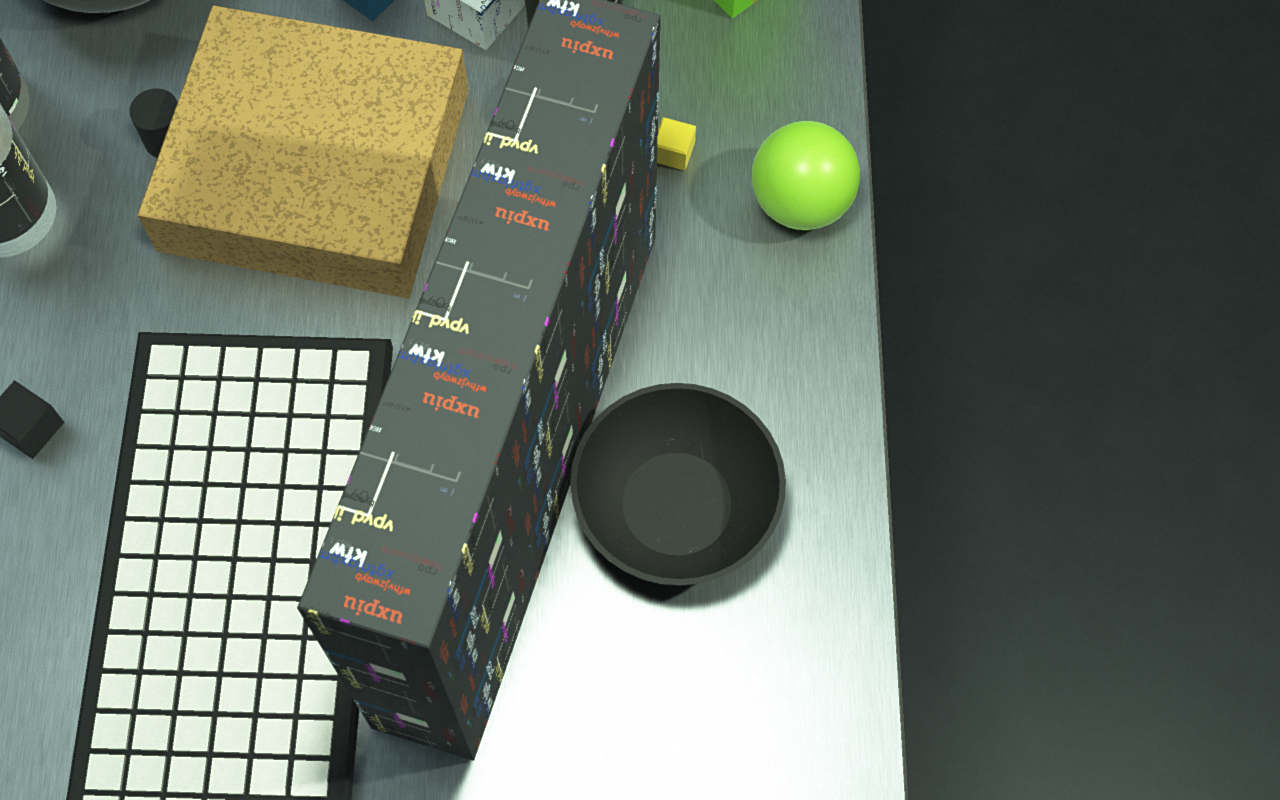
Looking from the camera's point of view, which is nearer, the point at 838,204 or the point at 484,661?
the point at 484,661

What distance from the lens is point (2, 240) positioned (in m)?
0.928

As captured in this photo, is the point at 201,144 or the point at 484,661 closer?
the point at 484,661

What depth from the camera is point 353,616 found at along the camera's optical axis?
0.656 metres

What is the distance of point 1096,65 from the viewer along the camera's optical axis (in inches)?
73.37

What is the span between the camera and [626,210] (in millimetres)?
822

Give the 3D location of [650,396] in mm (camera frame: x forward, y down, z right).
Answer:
(879, -2, 5)

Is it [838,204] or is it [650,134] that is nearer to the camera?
[650,134]

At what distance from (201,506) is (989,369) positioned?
40.19 inches

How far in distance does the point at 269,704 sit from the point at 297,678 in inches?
0.70

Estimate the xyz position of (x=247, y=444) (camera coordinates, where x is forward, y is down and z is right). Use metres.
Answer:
(0.887, 0.022, -0.196)

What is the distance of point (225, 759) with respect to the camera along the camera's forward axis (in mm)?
823

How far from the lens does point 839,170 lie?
90.8 centimetres

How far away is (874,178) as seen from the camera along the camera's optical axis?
71.24 inches

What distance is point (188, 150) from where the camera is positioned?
92.2 centimetres

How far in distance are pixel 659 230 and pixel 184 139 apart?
253 millimetres
